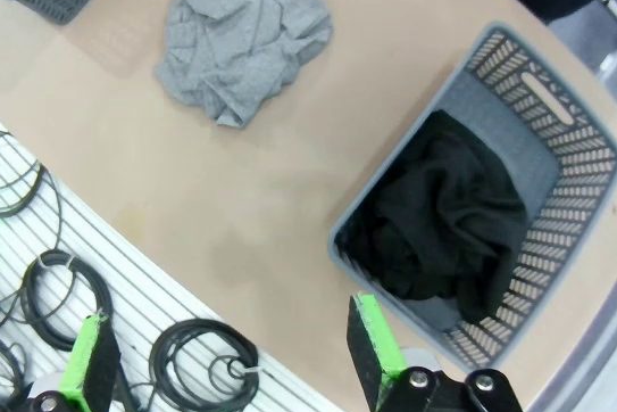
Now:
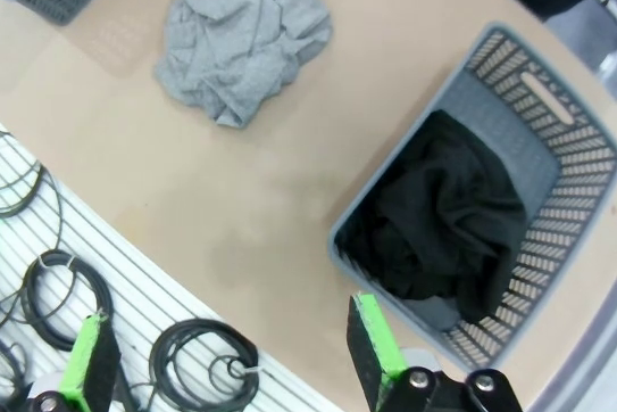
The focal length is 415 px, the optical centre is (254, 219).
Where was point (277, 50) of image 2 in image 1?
[278, 50]
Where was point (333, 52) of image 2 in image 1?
[333, 53]
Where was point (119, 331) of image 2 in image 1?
[119, 331]
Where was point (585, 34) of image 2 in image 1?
[586, 34]
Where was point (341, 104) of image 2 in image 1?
[341, 104]
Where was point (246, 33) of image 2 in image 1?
[246, 33]
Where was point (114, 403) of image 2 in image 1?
[114, 403]
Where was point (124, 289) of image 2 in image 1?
[123, 289]
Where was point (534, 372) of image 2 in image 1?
[534, 372]
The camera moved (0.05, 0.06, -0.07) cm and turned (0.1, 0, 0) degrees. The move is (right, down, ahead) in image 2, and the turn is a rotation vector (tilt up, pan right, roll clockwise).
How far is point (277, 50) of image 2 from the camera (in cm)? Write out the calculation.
Match in image 1: (278, 50)
Lens distortion: too large to triangulate
Depth ≈ 45.2 cm
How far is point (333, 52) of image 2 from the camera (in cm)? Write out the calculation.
Match in image 1: (333, 53)
Lens distortion: too large to triangulate
Depth ≈ 47.5 cm
